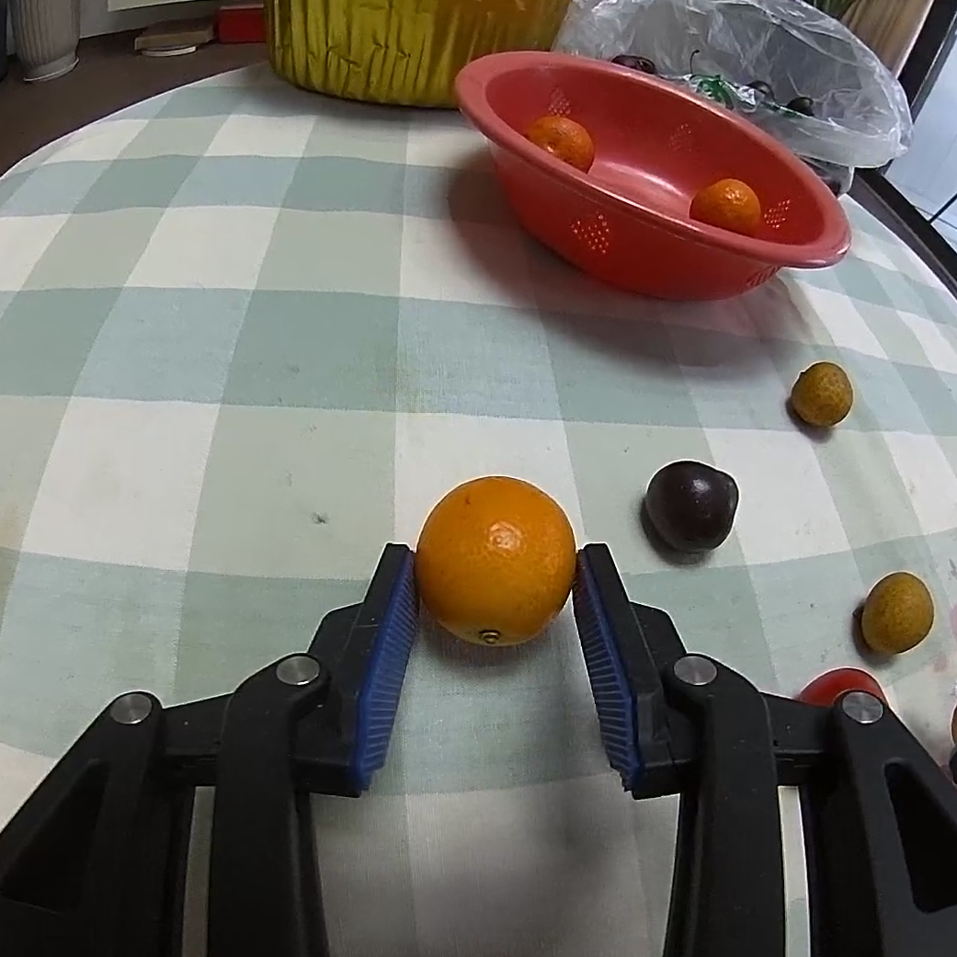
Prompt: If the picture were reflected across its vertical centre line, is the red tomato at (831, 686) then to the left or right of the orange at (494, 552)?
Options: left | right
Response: left

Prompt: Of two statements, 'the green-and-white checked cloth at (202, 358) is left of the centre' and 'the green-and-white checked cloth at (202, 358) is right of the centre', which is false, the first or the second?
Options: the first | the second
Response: the second

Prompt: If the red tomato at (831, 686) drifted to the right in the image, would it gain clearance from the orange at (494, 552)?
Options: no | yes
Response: yes

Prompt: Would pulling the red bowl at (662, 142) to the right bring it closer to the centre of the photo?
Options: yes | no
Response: no

